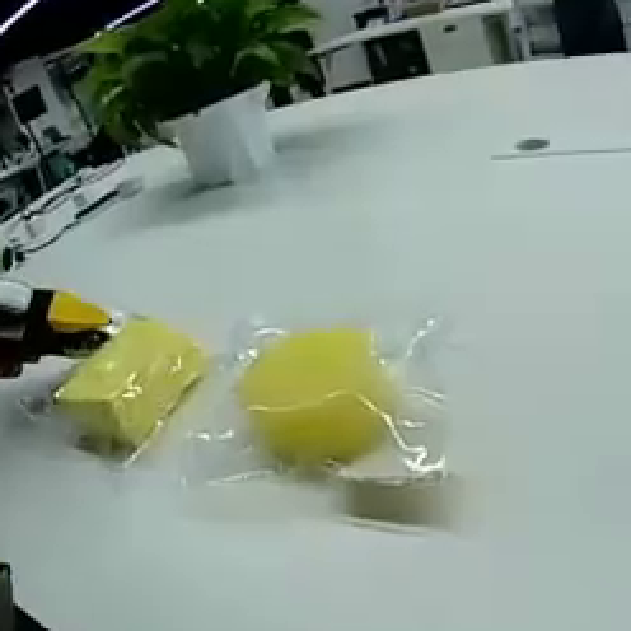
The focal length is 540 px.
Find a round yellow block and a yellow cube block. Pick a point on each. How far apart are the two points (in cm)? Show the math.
Round yellow block: at (316, 393), depth: about 25.8 cm
Yellow cube block: at (125, 393), depth: about 32.8 cm
Gap in the image plane: about 12.6 cm
Depth gap = 32.8 - 25.8 = 7.0 cm
Total distance = sqrt(gap in the image plane^2 + depth gap^2) = sqrt(12.6^2 + 7.0^2) = 14.4 cm
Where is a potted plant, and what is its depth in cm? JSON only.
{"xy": [192, 69], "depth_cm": 66.9}
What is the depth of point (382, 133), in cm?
80.0
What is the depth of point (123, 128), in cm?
75.8
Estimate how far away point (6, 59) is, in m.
4.810
